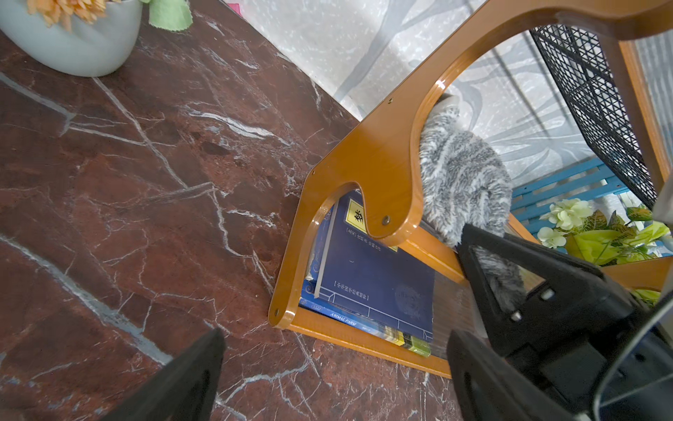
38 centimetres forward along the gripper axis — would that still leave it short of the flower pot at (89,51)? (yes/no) no
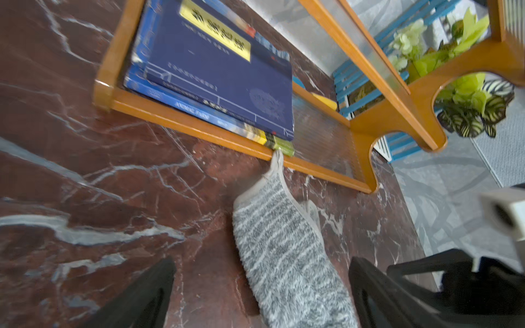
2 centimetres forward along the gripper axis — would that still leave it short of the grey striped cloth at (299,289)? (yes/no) yes
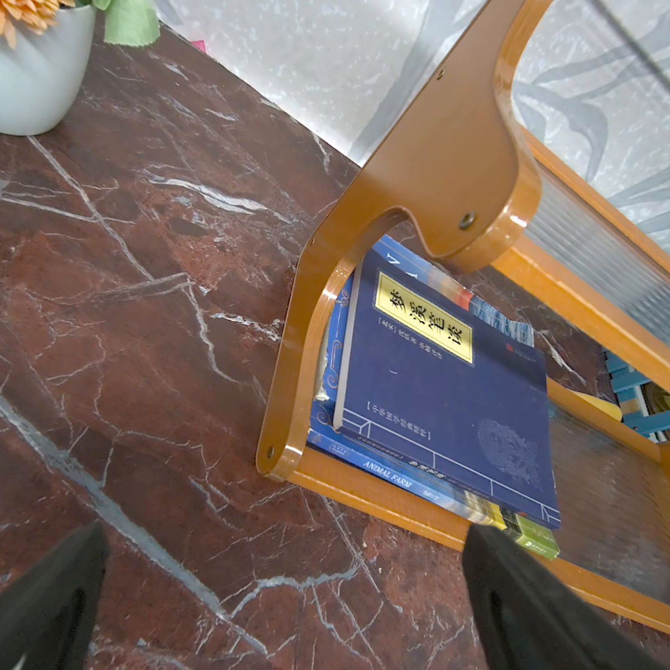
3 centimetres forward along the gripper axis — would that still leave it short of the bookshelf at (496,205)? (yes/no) yes
